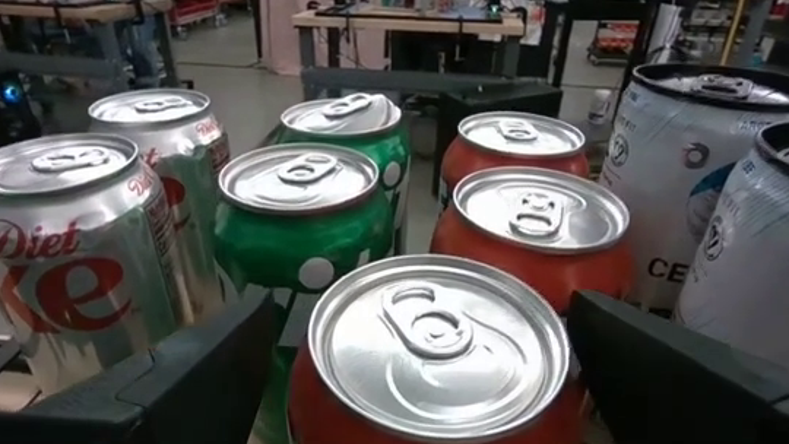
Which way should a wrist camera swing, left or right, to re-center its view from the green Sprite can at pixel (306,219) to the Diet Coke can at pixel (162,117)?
Left
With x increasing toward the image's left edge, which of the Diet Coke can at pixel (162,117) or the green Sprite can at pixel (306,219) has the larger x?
The Diet Coke can
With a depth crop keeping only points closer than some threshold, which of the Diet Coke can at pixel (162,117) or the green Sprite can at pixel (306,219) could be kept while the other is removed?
The green Sprite can
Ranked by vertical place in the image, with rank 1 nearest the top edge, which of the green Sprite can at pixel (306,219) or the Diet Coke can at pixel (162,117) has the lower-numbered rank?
The Diet Coke can
